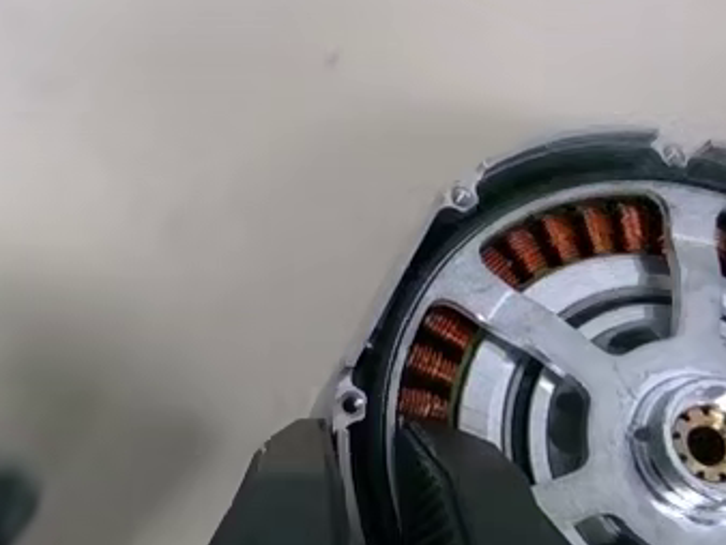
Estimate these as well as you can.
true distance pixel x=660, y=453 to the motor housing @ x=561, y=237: 1.2 inches.
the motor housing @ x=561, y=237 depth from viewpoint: 4.5 inches.
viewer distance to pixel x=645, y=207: 4.5 inches.
